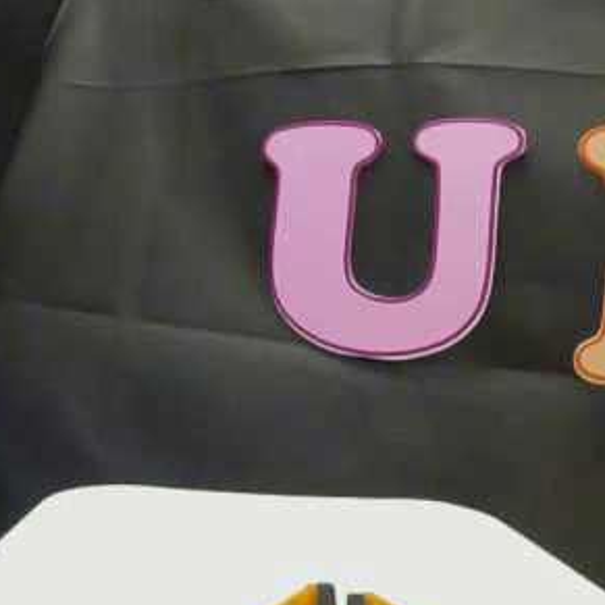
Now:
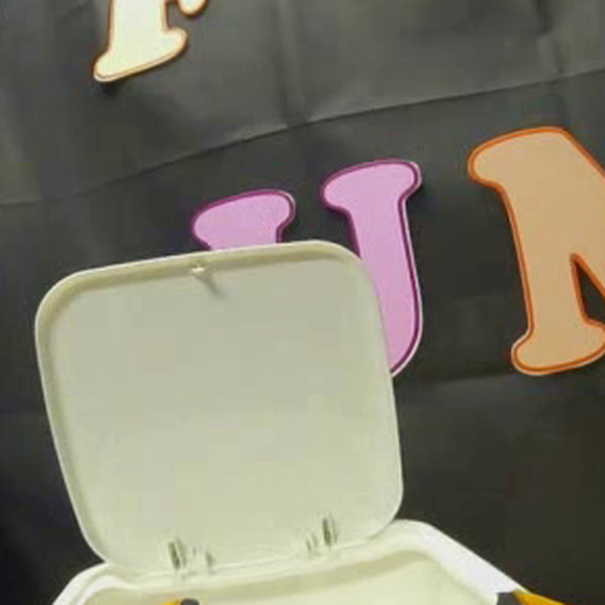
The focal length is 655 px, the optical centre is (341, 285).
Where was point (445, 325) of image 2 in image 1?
[511, 308]
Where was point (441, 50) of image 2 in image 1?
[573, 25]
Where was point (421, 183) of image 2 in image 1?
[524, 152]
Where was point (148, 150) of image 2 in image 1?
[236, 57]
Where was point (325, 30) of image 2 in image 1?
out of view
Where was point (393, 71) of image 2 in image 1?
[518, 33]
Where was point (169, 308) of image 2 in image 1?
moved
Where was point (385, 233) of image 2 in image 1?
[473, 195]
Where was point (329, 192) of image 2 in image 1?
[422, 139]
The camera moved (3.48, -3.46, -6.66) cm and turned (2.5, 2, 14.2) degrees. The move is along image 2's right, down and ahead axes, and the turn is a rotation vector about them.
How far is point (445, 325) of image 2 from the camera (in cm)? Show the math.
Same point in image 1: (511, 308)
Lens distortion: too large to triangulate
Depth by eye ~ 69.7 cm
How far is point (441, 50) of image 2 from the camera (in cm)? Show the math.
Same point in image 1: (573, 25)
Lens distortion: too large to triangulate
Depth by eye ~ 72.5 cm
